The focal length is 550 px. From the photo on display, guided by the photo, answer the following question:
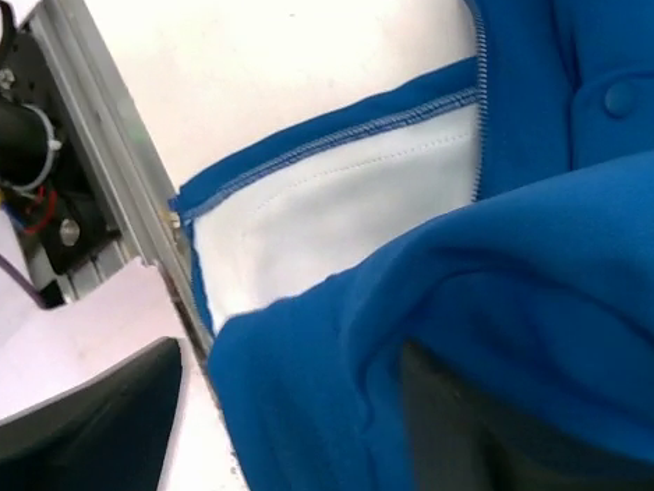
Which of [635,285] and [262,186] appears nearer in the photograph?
[635,285]

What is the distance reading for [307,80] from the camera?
342 mm

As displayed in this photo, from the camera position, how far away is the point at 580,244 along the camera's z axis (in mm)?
118

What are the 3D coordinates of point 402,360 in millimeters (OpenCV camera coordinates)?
(20, 31, 144)

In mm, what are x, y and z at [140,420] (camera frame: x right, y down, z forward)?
(-38, 36, 108)

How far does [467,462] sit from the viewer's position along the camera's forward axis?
0.08 metres

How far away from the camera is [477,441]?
81 mm

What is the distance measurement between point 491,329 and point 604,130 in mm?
150

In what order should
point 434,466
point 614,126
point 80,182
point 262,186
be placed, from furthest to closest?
point 80,182 > point 262,186 > point 614,126 > point 434,466

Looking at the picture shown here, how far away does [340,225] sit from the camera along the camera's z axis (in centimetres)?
32.7

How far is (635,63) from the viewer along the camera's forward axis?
23.9 centimetres

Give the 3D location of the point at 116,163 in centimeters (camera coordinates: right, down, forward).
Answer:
(-15.6, -6.0, 40.5)

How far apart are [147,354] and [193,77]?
297mm

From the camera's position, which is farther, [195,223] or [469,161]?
[195,223]

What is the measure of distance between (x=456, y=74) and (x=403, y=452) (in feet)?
0.72

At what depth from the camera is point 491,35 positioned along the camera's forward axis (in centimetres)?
26.1

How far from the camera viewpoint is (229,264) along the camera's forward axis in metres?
0.36

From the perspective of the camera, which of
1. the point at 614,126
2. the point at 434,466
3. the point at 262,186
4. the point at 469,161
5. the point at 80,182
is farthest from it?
the point at 80,182

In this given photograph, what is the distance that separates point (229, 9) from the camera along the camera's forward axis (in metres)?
0.37

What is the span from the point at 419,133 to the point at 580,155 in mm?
91

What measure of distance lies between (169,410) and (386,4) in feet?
0.89

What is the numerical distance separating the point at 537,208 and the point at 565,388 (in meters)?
0.04

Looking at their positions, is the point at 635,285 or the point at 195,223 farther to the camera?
the point at 195,223
